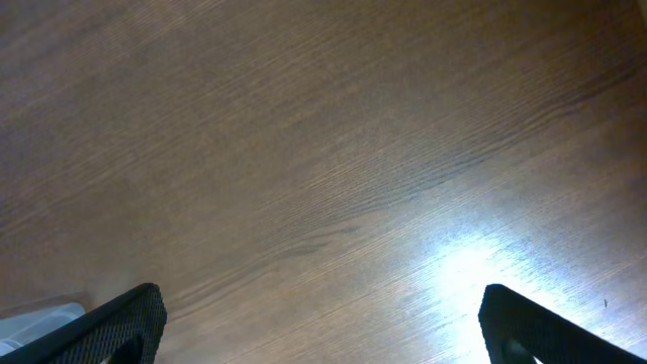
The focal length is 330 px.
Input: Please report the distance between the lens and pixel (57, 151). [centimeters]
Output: 34.3 cm.
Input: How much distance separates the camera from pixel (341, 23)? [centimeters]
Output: 34.0 cm.
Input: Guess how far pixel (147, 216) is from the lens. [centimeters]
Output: 35.4 cm.
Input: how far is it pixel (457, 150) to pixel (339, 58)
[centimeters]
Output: 16.2 cm.
